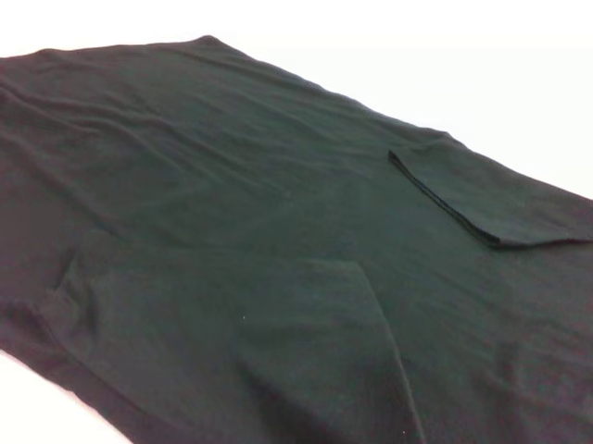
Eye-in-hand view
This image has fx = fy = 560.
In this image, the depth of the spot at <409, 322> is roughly 33.3 centimetres.
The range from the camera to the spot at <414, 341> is 31.9 centimetres.
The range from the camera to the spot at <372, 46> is 95.1 centimetres.
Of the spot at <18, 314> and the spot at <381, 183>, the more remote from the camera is the spot at <381, 183>.
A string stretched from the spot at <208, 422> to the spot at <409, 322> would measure 13.7 centimetres.
